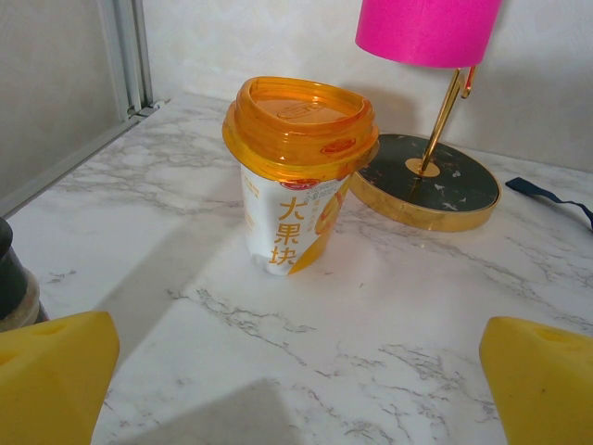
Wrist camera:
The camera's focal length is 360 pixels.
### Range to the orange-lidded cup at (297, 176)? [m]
Roughly 0.187 m

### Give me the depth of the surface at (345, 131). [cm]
Roughly 20.5 cm

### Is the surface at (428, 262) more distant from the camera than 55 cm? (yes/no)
No

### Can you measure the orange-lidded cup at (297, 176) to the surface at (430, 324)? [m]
Roughly 0.137 m

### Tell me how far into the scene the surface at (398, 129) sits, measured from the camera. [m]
Roughly 0.475 m

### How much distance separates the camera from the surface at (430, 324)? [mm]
Roughly 239 mm

